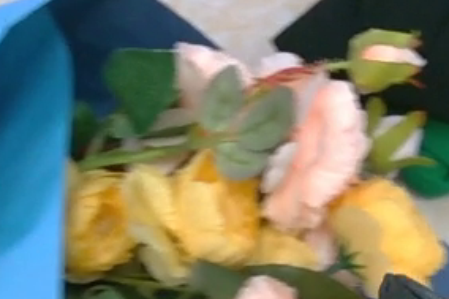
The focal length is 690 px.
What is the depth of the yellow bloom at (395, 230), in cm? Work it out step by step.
True size ≈ 3.2 cm
Edge pixels: (354, 254), (423, 216)
Size in pixels = √((423 − 354)² + (254 − 216)²) = 79 px
Depth = focal length × true size ÷ size in pixels = 690 × 3.2 ÷ 79 = 27.9 cm
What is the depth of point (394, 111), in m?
0.361
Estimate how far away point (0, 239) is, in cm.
28.2
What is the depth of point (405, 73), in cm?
29.2
